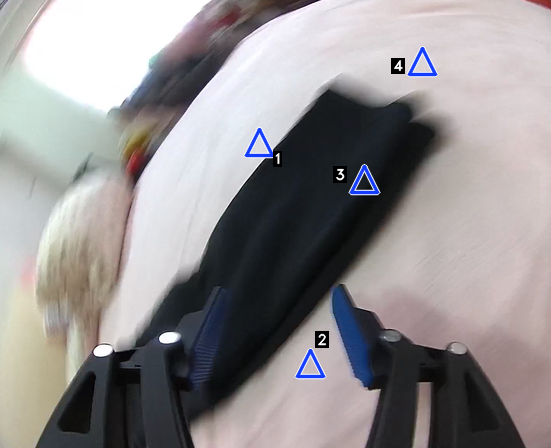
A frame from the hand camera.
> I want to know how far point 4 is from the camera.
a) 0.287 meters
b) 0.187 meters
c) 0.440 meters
b
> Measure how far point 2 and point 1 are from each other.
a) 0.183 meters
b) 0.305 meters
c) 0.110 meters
b
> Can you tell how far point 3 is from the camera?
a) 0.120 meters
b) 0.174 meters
b
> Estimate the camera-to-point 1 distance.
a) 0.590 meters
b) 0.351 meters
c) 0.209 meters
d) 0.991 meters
b
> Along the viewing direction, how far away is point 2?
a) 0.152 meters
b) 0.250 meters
a
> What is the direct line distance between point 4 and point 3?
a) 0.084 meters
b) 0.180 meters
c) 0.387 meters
b
